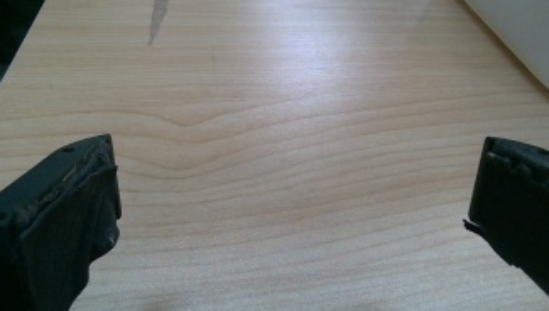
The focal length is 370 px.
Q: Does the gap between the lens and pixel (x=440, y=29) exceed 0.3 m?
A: no
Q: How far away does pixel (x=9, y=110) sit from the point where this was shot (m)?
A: 0.163 m
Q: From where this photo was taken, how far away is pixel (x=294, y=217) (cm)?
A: 13.9 cm
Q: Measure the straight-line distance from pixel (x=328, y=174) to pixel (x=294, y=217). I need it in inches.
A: 1.0 in
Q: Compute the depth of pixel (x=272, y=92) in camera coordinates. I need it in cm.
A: 18.6 cm
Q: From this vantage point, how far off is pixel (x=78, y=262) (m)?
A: 0.073 m
